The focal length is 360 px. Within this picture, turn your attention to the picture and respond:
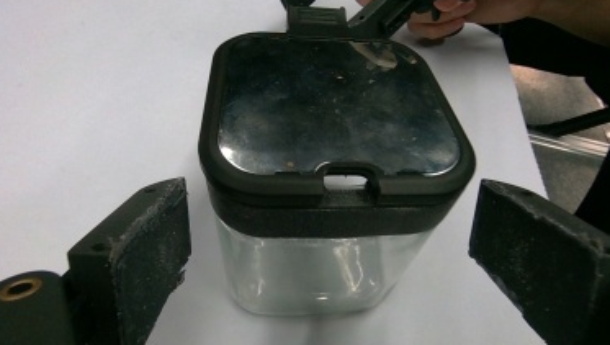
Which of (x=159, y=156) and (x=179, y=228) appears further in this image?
(x=159, y=156)

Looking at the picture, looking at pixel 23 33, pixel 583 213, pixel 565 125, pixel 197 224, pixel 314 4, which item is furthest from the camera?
pixel 565 125

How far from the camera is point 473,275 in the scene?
0.560ft

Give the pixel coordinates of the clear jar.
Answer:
(324, 262)

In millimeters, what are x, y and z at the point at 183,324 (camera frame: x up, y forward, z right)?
(-62, 143, -49)

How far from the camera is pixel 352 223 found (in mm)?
93

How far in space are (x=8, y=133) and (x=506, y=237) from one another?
0.838 feet

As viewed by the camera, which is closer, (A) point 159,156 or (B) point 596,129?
(A) point 159,156

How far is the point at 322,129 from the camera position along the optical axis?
9.7cm

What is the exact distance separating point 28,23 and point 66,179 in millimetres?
179

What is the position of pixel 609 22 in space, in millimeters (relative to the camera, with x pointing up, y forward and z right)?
(112, 268, 227)

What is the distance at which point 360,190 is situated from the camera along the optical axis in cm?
9.1

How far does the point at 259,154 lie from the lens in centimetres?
8.9

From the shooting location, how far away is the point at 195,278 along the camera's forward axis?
0.510 ft

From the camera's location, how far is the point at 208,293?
15.2 centimetres

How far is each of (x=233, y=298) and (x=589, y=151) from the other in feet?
4.41

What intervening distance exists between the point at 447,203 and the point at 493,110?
0.19m

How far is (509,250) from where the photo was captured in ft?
0.27
